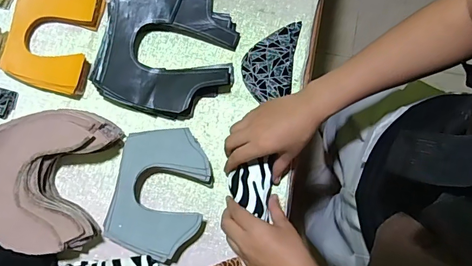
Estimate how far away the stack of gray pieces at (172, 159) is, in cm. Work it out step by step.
Edges: (186, 127), (153, 258)
True size ≈ 17.8 cm
Size in pixels = √((186 - 153)² + (258 - 127)²) = 135 px
Focal length ≈ 380 px
Distance = focal length · true size / size in pixels = 380 · 17.8 / 135 = 50.1 cm
